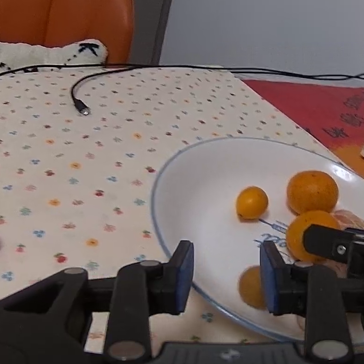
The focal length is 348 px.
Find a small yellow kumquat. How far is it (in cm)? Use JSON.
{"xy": [252, 203], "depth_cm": 26.0}
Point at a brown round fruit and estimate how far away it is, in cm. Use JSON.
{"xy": [249, 287], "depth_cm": 19.7}
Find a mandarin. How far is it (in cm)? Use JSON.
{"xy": [312, 192], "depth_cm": 27.1}
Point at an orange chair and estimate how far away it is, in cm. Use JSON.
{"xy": [46, 5], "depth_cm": 71.2}
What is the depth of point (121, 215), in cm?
24.4
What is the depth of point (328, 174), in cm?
28.7
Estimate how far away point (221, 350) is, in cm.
6.0
